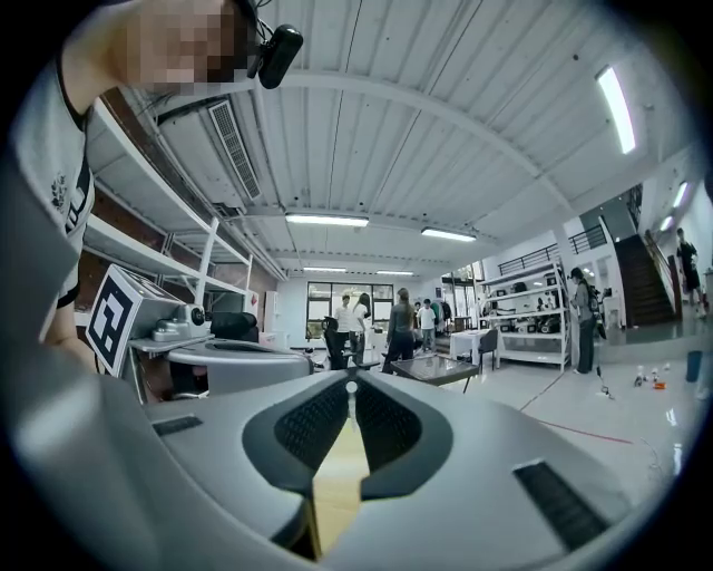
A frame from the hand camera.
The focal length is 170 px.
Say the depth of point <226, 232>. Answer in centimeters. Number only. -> 227.0
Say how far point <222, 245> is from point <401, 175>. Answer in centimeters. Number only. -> 217.5
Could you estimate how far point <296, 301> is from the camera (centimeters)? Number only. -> 443.1
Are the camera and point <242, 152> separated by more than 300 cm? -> no
